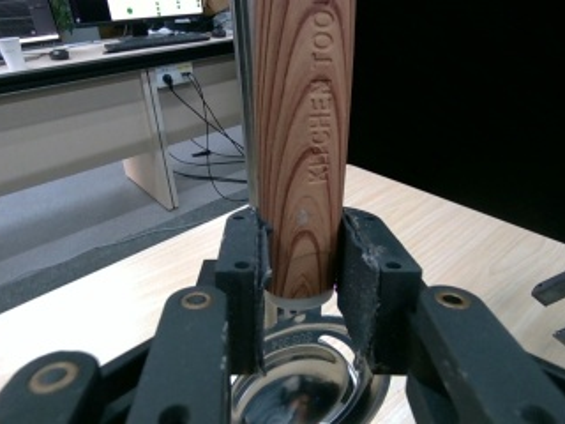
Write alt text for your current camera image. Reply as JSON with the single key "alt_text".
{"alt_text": "A black robot gripper holding a wood-grain handle marked KITCHEN TOOL above a pale wooden table, with an office desk behind."}
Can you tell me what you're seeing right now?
My dark gripper fingers are closed around an upright brown wood-grain handle, with a shiny round metal part below it, over a light wood tabletop, and there is a desk with computer equipment and loose cables in the background.
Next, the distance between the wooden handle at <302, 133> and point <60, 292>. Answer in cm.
About 47.8 centimetres.
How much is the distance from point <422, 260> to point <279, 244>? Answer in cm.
About 45.3 centimetres.
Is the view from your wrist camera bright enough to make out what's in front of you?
Yes, the scene is well lit, though the right side of the background is almost completely black.
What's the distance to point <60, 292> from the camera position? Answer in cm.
About 46.1 centimetres.
